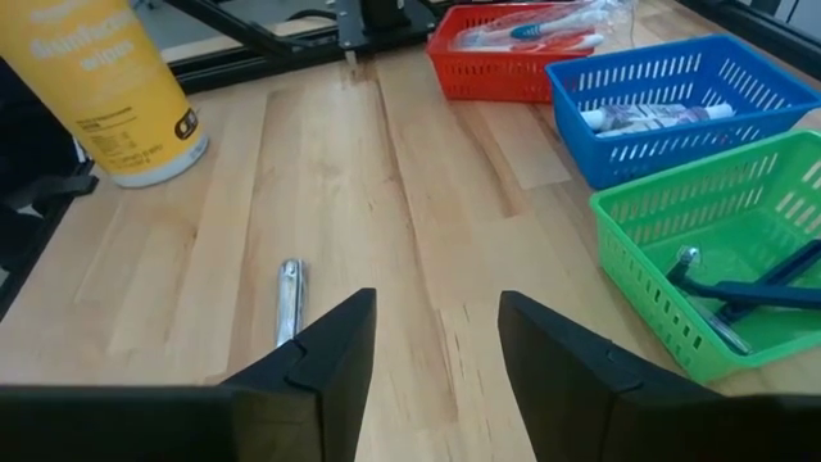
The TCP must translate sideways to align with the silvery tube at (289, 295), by 93 mm left.
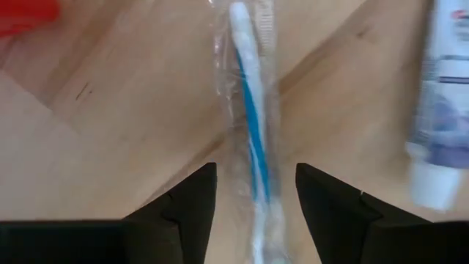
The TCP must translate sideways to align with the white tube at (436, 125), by 72 mm right.
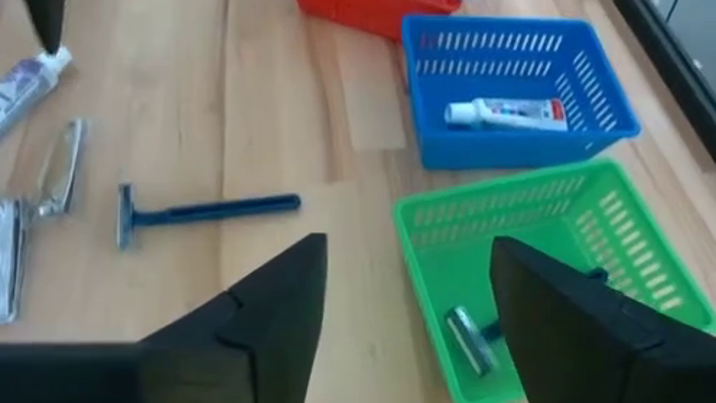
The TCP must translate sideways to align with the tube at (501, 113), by 86 mm right.
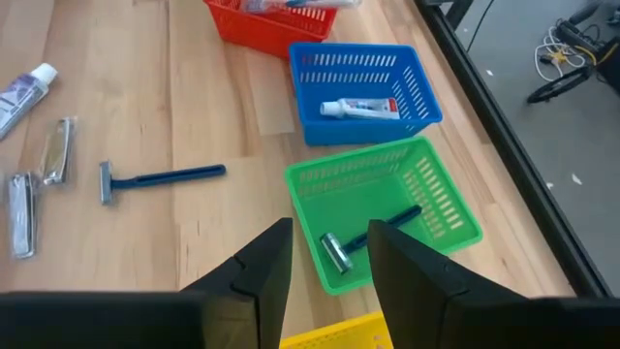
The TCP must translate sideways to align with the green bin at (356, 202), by 41 mm right.
